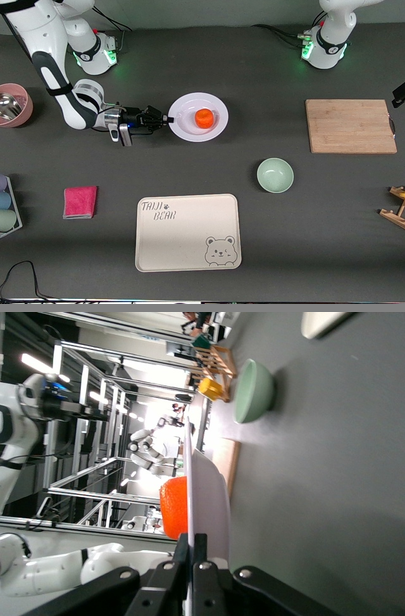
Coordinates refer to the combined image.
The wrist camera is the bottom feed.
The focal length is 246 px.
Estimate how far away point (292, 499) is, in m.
0.363
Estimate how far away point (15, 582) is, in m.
0.698
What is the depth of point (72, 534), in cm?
134.2
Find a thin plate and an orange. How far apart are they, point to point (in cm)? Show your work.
Thin plate: at (209, 493), depth ≈ 18.2 cm
Orange: at (174, 505), depth ≈ 21.6 cm
Offset in the image plane ≈ 3.4 cm
Depth offset = 21.6 − 18.2 = 3.4 cm
Straight-line distance = √(offset in the image plane² + depth offset²) = √(3.4² + 3.4²) = 4.8 cm
